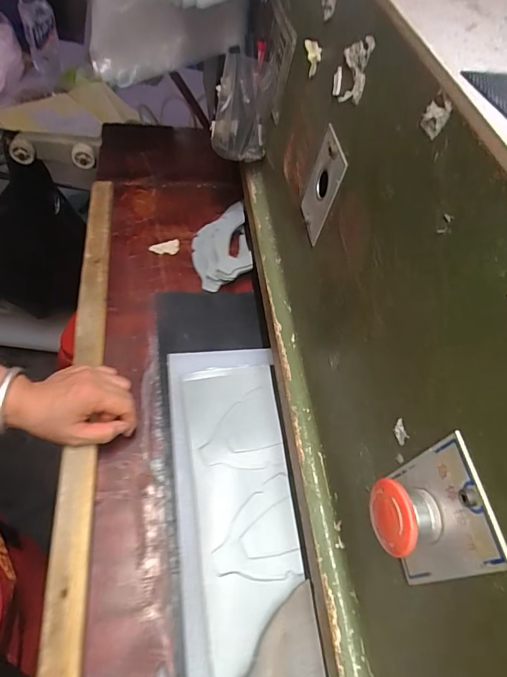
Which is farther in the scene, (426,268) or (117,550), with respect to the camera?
(117,550)

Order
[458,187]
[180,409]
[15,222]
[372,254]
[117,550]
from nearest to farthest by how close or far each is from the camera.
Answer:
1. [458,187]
2. [372,254]
3. [117,550]
4. [180,409]
5. [15,222]

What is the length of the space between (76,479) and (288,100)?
0.475 metres

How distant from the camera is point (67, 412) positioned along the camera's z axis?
15.59 inches

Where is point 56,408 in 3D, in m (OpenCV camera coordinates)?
(-0.191, 0.067, 0.398)

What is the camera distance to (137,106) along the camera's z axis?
41.55 inches

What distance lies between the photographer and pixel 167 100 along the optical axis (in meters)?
0.978

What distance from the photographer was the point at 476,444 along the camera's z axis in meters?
0.205

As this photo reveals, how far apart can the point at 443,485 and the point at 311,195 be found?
28.2cm

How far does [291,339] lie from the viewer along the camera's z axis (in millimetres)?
456

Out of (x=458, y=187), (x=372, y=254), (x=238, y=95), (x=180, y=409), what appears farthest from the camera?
(x=238, y=95)

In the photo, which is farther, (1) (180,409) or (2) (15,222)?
(2) (15,222)

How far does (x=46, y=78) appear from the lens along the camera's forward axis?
112.7 centimetres

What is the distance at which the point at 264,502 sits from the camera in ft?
1.375

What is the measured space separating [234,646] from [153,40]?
668 millimetres

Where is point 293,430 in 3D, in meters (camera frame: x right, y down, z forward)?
(0.038, 0.088, 0.405)

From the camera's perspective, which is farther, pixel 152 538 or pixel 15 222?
pixel 15 222

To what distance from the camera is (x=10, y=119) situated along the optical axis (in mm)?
974

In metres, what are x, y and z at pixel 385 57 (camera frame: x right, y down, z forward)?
(0.089, -0.189, 0.283)

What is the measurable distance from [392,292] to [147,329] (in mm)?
346

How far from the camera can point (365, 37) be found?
293 millimetres

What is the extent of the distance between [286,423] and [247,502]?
86mm

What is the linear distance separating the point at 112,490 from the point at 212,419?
0.125 meters
